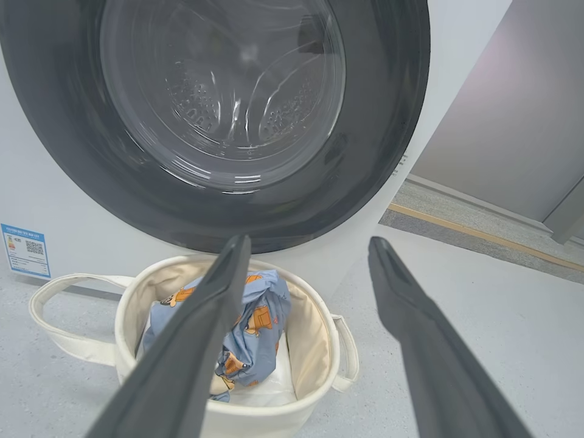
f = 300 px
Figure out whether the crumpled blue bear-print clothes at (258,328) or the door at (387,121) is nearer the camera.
the door

